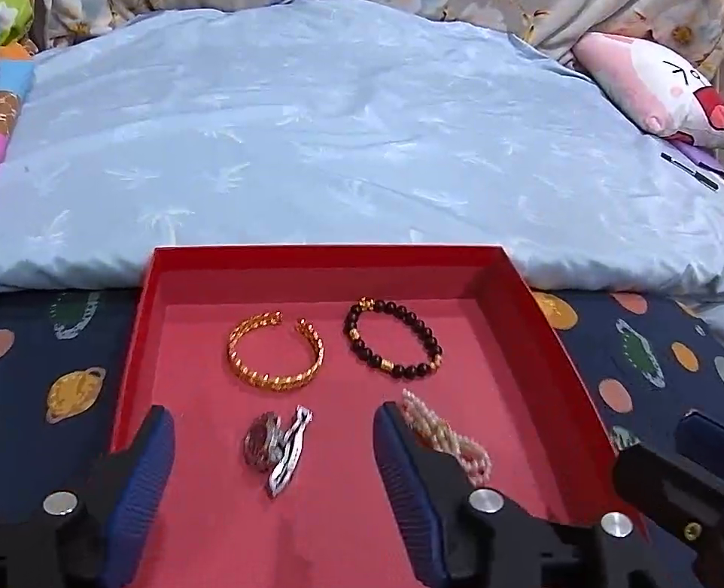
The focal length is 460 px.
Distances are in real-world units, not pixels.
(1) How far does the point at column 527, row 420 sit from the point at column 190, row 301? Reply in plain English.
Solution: I get 23.3 cm.
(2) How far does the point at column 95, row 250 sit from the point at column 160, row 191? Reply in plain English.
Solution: I get 8.1 cm.
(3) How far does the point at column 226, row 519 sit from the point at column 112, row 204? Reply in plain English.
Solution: I get 24.4 cm.
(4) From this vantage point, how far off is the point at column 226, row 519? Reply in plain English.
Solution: 19.9 cm from the camera.
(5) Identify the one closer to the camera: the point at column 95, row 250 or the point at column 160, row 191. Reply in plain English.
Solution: The point at column 95, row 250.
